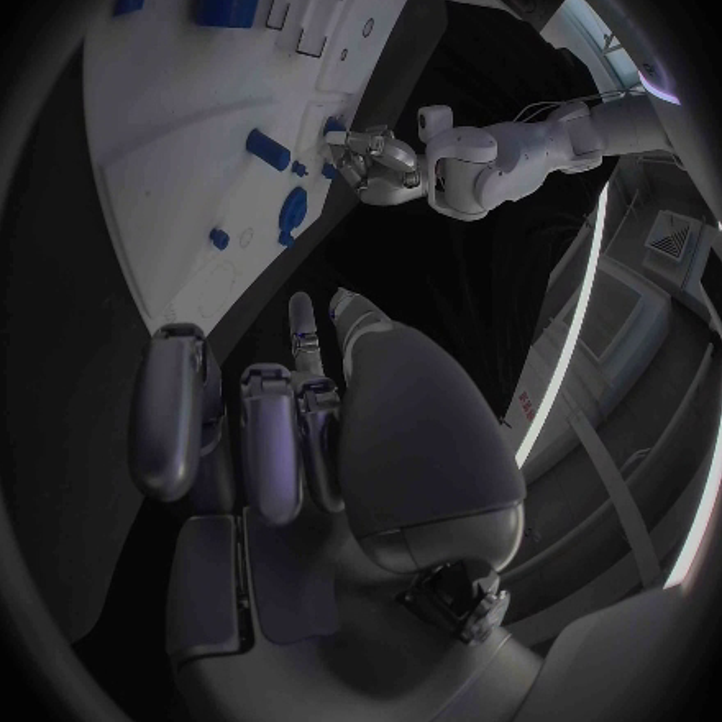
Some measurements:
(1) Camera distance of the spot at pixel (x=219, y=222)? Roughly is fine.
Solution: ~15 centimeters
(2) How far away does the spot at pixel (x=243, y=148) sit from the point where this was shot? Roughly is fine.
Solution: ~13 centimeters
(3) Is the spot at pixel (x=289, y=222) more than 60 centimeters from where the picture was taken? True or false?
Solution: false
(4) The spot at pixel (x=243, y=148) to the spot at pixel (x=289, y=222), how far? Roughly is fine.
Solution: ~17 centimeters
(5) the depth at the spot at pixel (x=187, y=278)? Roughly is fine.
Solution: ~15 centimeters
